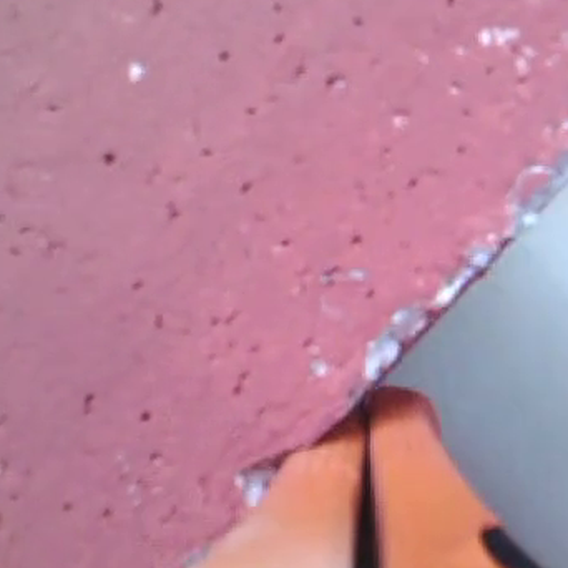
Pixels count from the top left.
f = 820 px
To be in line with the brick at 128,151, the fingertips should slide 31 millimetres to the left.
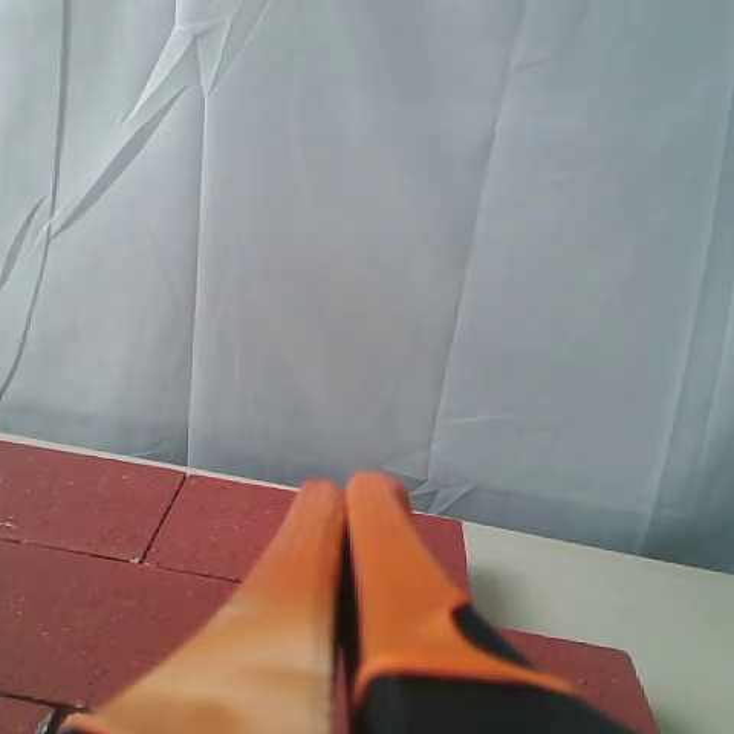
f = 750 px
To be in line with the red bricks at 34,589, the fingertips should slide 204 millimetres to the left.
